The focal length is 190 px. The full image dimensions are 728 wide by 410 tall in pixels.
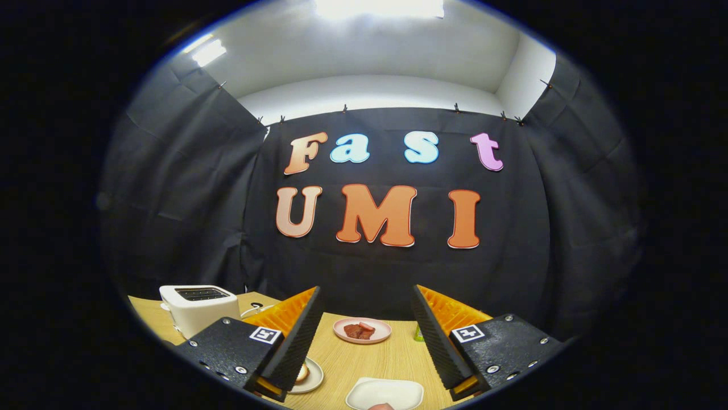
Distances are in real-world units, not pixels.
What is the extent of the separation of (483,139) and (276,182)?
4.559ft

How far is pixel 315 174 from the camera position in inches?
41.86

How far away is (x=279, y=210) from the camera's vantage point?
1032 millimetres

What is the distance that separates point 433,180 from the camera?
2.986 feet

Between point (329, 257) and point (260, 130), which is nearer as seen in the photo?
point (329, 257)

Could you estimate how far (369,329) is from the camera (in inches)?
20.22

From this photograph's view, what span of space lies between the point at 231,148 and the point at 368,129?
3.281 ft

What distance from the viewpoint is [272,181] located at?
1129mm

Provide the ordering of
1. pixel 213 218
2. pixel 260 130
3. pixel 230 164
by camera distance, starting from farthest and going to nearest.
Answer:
pixel 260 130
pixel 230 164
pixel 213 218

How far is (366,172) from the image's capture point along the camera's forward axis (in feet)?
3.261

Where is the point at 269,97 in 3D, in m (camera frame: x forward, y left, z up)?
(1.863, 1.413, 1.858)

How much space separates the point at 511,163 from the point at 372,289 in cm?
114.1

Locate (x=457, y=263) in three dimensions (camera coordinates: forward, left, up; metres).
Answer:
(0.761, -0.401, -0.267)

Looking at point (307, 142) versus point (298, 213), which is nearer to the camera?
point (298, 213)

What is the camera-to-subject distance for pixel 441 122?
3.432ft

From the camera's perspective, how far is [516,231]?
740 mm

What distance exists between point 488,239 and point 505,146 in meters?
0.723

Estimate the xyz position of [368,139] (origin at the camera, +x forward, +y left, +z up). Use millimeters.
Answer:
(1079, 7, 521)

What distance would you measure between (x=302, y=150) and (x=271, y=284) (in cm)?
102.3

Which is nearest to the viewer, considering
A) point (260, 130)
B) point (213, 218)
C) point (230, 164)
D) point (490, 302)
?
point (490, 302)

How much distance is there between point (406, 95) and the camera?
1612mm

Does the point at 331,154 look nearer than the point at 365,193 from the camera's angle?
No

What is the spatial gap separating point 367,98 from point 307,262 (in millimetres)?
1841
